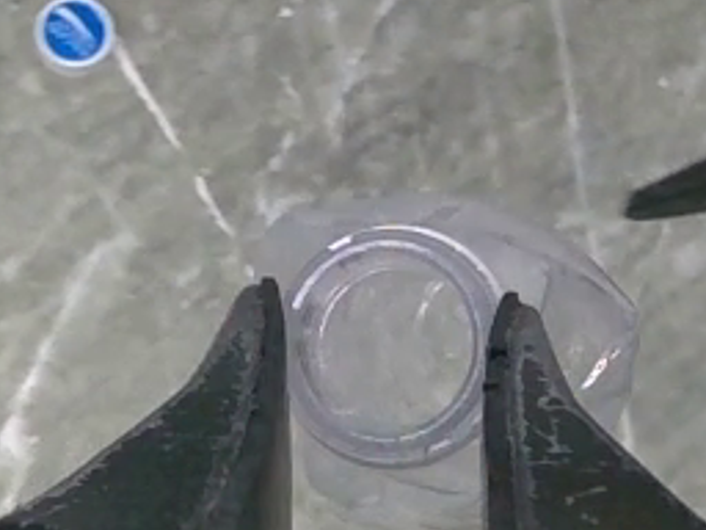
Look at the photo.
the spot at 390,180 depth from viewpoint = 52.0 cm
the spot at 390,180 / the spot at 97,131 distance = 12.4 cm
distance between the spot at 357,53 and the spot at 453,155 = 6.2 cm
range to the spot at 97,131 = 49.5 cm
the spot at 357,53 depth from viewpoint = 52.0 cm
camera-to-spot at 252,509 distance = 8.4 cm
